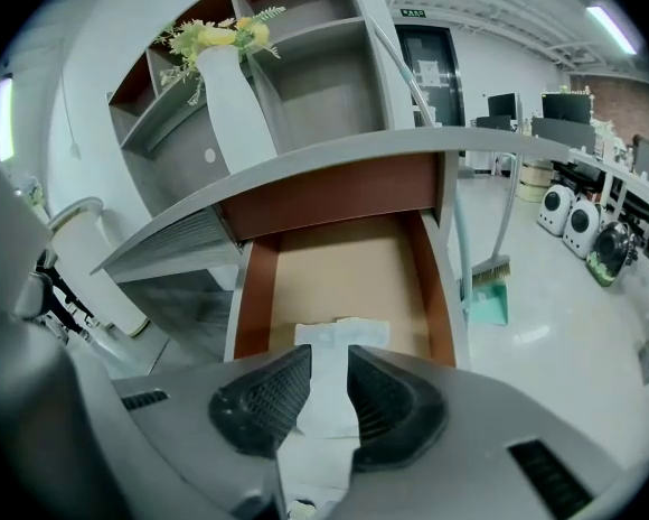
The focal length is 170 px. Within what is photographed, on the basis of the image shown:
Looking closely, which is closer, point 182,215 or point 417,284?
point 182,215

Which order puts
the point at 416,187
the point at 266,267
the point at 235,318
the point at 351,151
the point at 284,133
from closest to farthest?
1. the point at 351,151
2. the point at 416,187
3. the point at 235,318
4. the point at 266,267
5. the point at 284,133

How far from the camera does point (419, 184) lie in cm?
11.9

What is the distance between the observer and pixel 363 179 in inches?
4.85

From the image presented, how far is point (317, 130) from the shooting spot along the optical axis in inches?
16.05

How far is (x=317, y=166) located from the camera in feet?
0.260

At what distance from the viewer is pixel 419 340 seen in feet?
0.472

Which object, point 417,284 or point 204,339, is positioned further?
point 204,339

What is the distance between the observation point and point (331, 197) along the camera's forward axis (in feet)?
0.449

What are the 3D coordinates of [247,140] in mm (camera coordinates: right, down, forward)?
(-126, -196, 232)

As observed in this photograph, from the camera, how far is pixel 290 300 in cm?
19.9

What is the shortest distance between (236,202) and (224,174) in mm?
516

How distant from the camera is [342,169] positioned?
0.119m

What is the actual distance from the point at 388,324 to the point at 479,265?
30.51 inches

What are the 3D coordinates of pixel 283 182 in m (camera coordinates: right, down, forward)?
(-0.033, -0.064, 0.130)

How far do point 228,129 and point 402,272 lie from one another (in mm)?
338

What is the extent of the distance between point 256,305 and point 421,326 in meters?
0.173

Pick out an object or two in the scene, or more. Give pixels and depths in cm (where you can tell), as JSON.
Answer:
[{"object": "green dustpan", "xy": [487, 298]}, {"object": "open desk drawer", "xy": [350, 262], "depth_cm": 20.0}]
